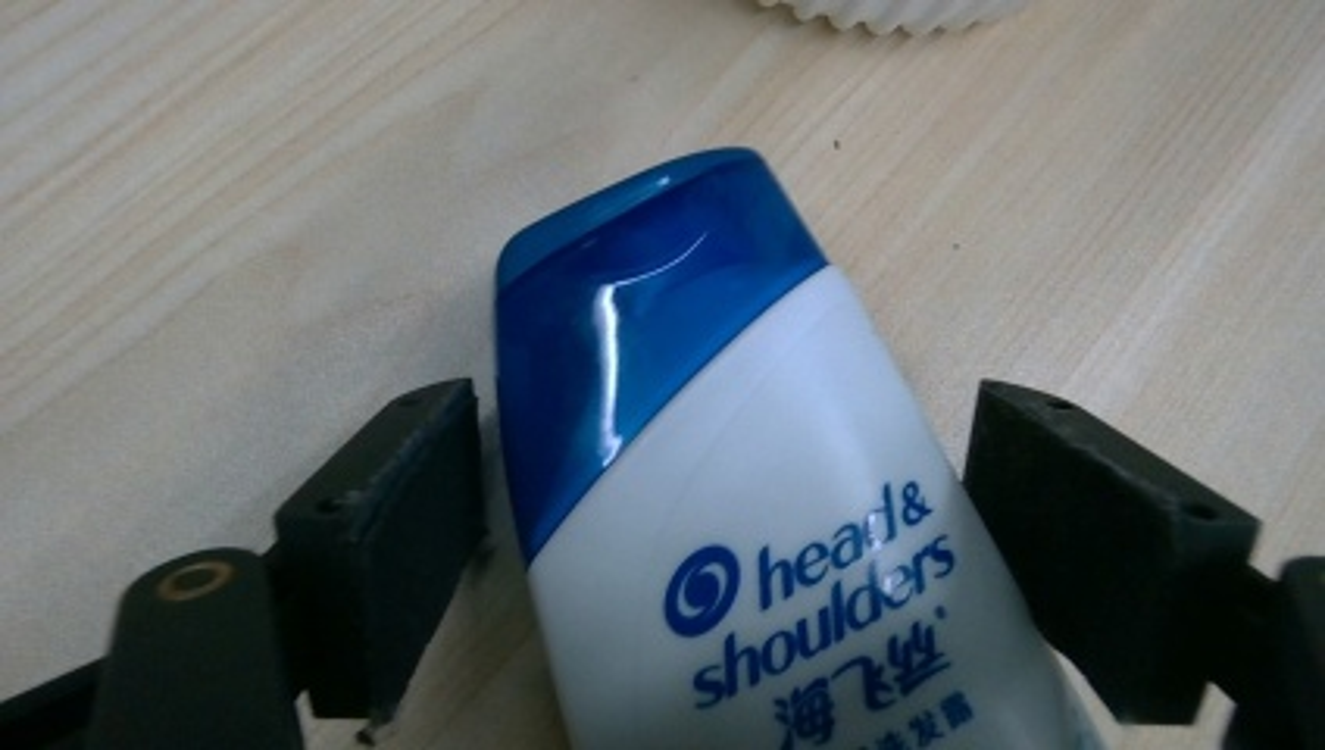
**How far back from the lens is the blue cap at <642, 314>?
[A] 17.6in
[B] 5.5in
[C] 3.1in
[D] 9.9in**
C

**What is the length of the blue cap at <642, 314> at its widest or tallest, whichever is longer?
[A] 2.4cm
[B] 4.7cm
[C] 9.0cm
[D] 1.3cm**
B

